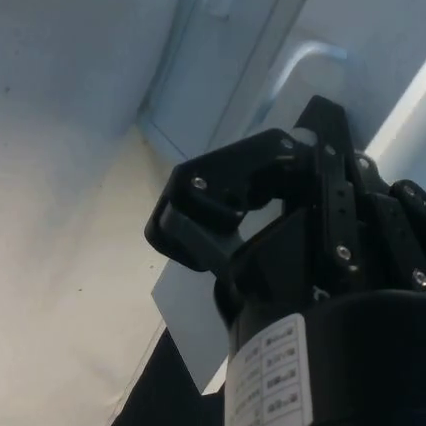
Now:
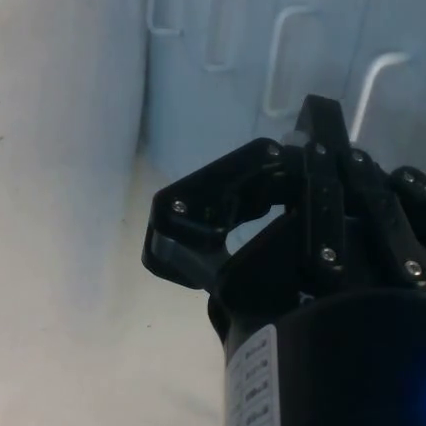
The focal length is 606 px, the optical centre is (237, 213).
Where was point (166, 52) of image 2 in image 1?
[202, 31]
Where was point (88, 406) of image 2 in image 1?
[8, 368]
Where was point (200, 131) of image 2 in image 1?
[233, 119]
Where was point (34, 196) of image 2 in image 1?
[27, 155]
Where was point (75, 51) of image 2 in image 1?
[112, 12]
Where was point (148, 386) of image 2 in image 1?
[68, 349]
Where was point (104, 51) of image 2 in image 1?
[138, 16]
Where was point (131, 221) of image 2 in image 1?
[107, 188]
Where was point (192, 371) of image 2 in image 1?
[110, 335]
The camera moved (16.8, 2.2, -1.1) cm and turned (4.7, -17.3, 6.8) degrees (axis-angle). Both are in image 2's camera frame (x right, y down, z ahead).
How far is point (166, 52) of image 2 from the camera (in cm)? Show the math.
Same point in image 1: (202, 31)
Lens distortion: small
With the camera's turn undone = (202, 31) rotated by (-4.7, 17.3, -6.8) degrees = (368, 75)
Disparity in x = 368 - 166 = 202 px
Pixels from centre = 368 - 237 = 131 px
Depth = (focal length * move right - pixels from centre * move ahead) / disparity = (606 * 16.8 - 131 * (-1.1)) / 202 = (10180.8 - (-144.1)) / 202 = 10324.9 / 202 = 51.1 cm
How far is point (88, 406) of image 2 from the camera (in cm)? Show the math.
Same point in image 1: (8, 368)
Lens distortion: small
With the camera's turn undone = (8, 368) rotated by (-4.7, 17.3, -6.8) degrees = (219, 426)
Disparity in x = 219 - 88 = 131 px
Pixels from centre = 219 - 237 = -18 px
Depth = (focal length * move right - pixels from centre * move ahead) / disparity = (606 * 16.8 - (-18) * (-1.1)) / 131 = (10180.8 - 19.8) / 131 = 10161 / 131 = 77.6 cm
